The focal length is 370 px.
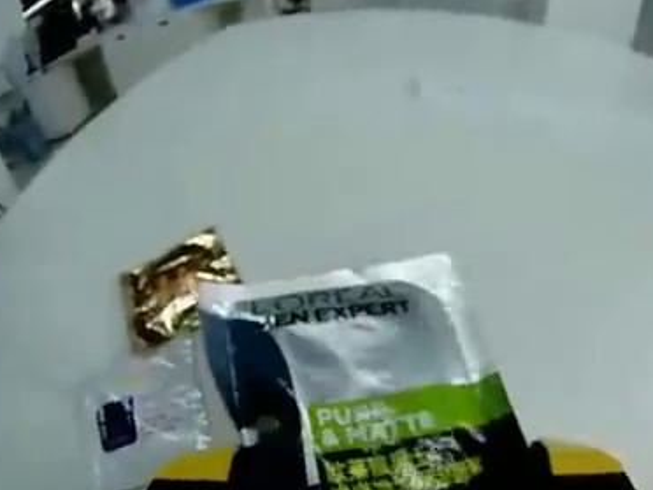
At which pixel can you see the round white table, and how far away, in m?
[569, 209], 0.192 m

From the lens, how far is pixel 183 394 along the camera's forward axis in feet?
0.460

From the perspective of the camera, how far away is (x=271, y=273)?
18.2 centimetres

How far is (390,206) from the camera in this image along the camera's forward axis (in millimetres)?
208

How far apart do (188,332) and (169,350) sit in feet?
0.041

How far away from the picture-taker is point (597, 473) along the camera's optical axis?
0.063 metres

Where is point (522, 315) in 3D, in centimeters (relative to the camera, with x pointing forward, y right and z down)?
(14.6, 8.6, 3.0)

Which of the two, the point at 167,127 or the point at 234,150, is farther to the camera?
the point at 167,127

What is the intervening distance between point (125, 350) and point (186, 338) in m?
0.036

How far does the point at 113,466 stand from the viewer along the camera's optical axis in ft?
0.387

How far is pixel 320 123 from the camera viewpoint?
0.966 feet

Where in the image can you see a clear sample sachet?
[139,418]

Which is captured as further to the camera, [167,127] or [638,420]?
[167,127]

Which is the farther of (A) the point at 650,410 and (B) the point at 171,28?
(B) the point at 171,28

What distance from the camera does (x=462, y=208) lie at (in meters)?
0.200

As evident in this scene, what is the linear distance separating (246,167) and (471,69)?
295 mm

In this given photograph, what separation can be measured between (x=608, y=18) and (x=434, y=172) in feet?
8.795

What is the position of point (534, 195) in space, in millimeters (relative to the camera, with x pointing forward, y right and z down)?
(204, 127, -34)

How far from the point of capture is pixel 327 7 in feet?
5.893

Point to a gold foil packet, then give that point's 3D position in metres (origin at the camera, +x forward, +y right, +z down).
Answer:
[176,283], at (0.184, -0.079, 0.018)
